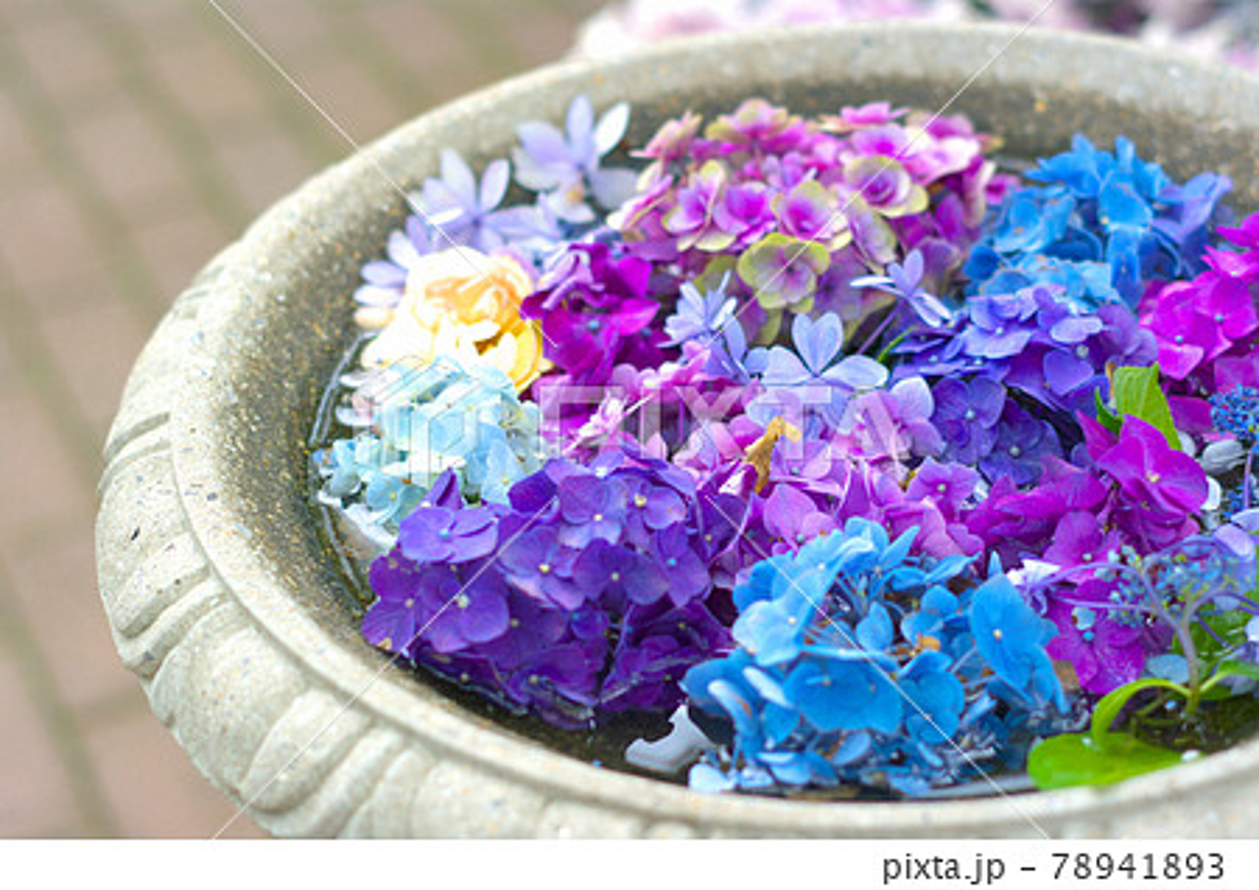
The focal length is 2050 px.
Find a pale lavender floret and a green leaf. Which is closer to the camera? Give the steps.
Pale lavender floret: pixel (821, 365), depth ≈ 73.1 cm
Green leaf: pixel (1095, 759), depth ≈ 64.2 cm
Depths: 64.2 < 73.1
Closer to the camera: green leaf
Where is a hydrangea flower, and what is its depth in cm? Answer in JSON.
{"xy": [868, 670], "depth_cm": 63.2}
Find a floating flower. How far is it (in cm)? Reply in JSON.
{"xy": [460, 317], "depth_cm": 79.8}
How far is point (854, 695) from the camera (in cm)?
63.4
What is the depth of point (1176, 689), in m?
0.660
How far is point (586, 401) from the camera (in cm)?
75.1
